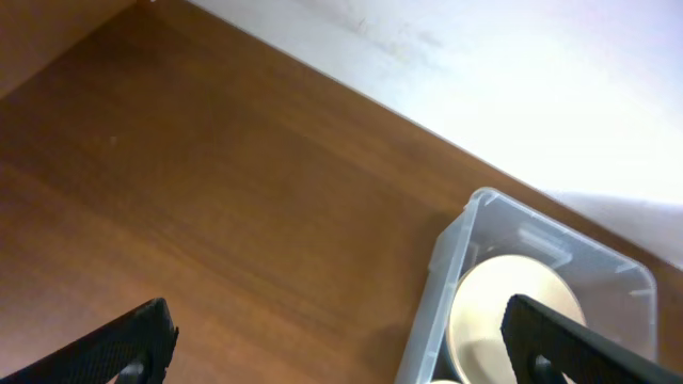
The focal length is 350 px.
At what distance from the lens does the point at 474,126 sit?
61.8 centimetres

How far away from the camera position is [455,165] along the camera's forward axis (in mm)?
651

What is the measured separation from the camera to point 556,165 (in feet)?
1.985

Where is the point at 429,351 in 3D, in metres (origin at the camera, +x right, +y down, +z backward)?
(0.094, 0.173, -0.375)

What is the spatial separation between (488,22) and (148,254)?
22.09 inches

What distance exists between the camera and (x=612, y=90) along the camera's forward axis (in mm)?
464

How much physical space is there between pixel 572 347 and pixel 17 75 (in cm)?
73.7

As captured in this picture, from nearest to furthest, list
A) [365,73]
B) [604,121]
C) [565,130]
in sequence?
[604,121] → [565,130] → [365,73]

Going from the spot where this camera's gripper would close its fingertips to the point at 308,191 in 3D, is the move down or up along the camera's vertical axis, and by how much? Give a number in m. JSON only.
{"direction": "up", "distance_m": 0.036}

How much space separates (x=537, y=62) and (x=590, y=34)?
0.067m

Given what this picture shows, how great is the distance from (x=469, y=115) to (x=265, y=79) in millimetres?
373

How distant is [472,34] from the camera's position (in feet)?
1.608

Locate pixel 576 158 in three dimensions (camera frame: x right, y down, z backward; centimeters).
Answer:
(39.1, -5.8, -57.5)

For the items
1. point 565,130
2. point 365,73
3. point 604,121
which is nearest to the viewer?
point 604,121

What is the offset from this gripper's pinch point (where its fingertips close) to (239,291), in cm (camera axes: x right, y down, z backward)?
(-14.2, 10.3, -38.3)

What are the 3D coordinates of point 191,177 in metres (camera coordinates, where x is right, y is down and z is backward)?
(-0.233, -0.024, -0.532)

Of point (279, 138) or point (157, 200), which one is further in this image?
point (279, 138)

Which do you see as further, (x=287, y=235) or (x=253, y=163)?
(x=253, y=163)

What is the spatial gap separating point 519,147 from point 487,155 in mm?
61

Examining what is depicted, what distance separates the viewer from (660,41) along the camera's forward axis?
1.313 feet

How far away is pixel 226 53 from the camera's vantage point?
64.6cm

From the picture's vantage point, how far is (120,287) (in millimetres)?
448

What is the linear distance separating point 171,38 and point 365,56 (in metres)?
0.359

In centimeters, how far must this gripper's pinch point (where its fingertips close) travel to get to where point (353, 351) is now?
42.6

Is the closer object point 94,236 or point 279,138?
point 94,236

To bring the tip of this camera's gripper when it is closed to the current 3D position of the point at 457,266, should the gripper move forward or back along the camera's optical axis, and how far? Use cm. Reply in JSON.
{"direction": "forward", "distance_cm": 32.4}

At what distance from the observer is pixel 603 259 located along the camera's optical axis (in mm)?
484
